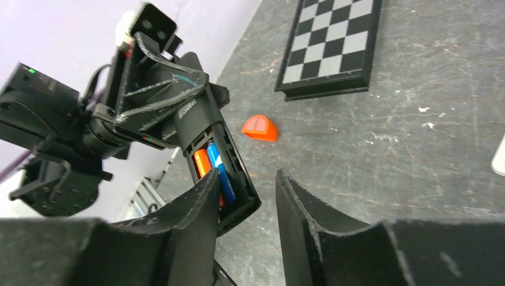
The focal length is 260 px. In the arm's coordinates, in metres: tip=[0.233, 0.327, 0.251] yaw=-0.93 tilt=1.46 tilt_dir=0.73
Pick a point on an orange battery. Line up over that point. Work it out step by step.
Orange battery: at (200, 157)
Spot straight below the gripper: (248, 172)
Gap right in the picture ≈ -0.028 m
Gap up in the picture ≈ 0.014 m
Picture right, in the arm's axes = (cos(yaw), sin(yaw)) = (cos(-0.93), sin(-0.93)) = (0.598, -0.802)
Picture up, in the arm's axes = (-sin(yaw), cos(yaw)) = (0.802, 0.598)
Move = gap right * picture right + gap up * picture up = -0.028 * (0.598, -0.802) + 0.014 * (0.802, 0.598) = (-0.006, 0.031) m
Goal = tip + move = (0.233, 0.327) + (-0.006, 0.031) = (0.227, 0.358) m
Length of the move = sqrt((-0.006)^2 + 0.031^2) = 0.032 m
Lined up already (within 0.02 m)? 0.032 >= 0.02, so no
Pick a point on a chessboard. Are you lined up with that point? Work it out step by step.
Chessboard: at (329, 53)
Spot straight below the gripper: (248, 172)
Gap right in the picture ≈ 0.009 m
Gap up in the picture ≈ 0.284 m
Picture right, in the arm's axes = (cos(yaw), sin(yaw)) = (cos(-0.93), sin(-0.93)) = (0.598, -0.802)
Picture up, in the arm's axes = (-sin(yaw), cos(yaw)) = (0.802, 0.598)
Move = gap right * picture right + gap up * picture up = 0.009 * (0.598, -0.802) + 0.284 * (0.802, 0.598) = (0.233, 0.163) m
Goal = tip + move = (0.233, 0.327) + (0.233, 0.163) = (0.466, 0.490) m
Length of the move = sqrt(0.233^2 + 0.163^2) = 0.284 m
Lined up (within 0.02 m)? 0.284 >= 0.02, so no
